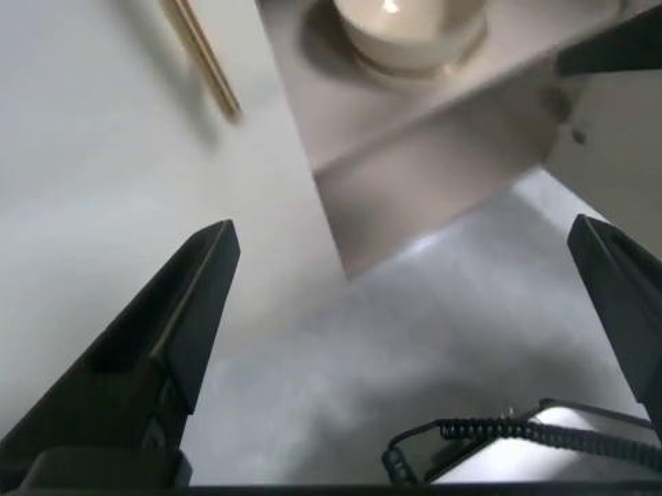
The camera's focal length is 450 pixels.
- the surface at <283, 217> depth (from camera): 37cm.
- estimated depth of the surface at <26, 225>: 25cm.
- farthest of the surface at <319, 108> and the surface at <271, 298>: The surface at <271, 298>.
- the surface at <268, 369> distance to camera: 73cm.
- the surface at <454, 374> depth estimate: 71cm.
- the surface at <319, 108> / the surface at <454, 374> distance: 49cm.
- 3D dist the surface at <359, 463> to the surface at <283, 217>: 48cm.
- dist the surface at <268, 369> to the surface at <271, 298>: 28cm.
